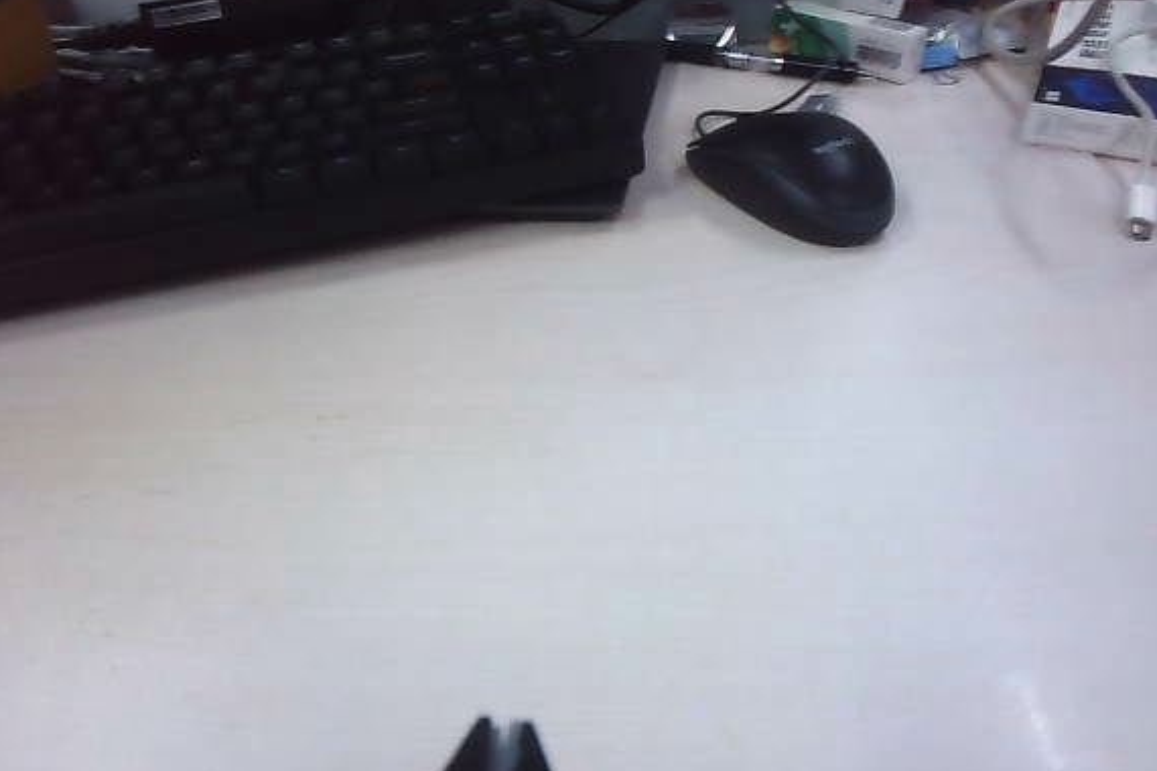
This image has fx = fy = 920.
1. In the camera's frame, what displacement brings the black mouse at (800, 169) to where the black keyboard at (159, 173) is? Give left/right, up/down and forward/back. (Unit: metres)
0.268 meters left, 0.004 meters down and 0.009 meters back
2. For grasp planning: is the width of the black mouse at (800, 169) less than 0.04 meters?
no
